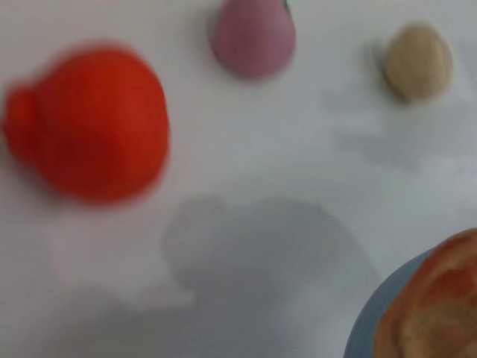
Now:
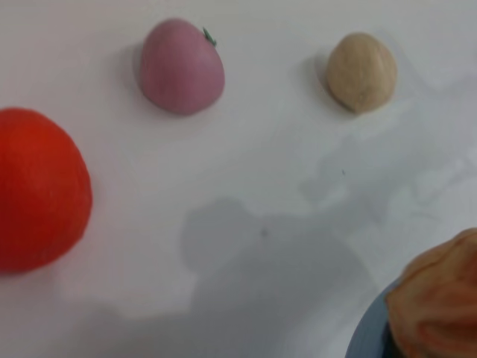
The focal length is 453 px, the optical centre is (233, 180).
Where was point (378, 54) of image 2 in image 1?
[438, 44]
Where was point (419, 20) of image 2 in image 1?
[470, 23]
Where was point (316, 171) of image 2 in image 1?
[367, 149]
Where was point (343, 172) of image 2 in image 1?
[393, 154]
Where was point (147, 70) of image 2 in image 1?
[224, 30]
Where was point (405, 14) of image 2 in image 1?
[459, 16]
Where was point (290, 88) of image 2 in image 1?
[348, 68]
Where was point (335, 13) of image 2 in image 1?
[394, 4]
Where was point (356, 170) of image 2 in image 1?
[404, 154]
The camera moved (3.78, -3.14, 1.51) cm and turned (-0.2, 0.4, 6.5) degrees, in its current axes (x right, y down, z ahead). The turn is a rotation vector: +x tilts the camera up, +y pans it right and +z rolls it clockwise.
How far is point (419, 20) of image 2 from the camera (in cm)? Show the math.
Same point in image 1: (470, 23)
Lens distortion: small
Corrected for the turn = (470, 23) rotated by (0.2, -0.4, -6.5) degrees = (447, -4)
Disparity in x = 447 - 419 = 28 px
Pixels from centre = 447 - 233 = 214 px
Depth = (focal length · move right - pixels from centre · move ahead) / disparity = (453 · 3.78 - 214 · 1.51) / 28 = (1712.34 - 323.14) / 28 = 1389.2 / 28 = 49.6 cm
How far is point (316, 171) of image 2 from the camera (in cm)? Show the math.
Same point in image 1: (367, 149)
Lens distortion: small
Corrected for the turn = (367, 149) rotated by (0.2, -0.4, -6.5) degrees = (359, 133)
Disparity in x = 359 - 316 = 43 px
Pixels from centre = 359 - 233 = 126 px
Depth = (focal length · move right - pixels from centre · move ahead) / disparity = (453 · 3.78 - 126 · 1.51) / 43 = (1712.34 - 190.26) / 43 = 1522.08 / 43 = 35.4 cm
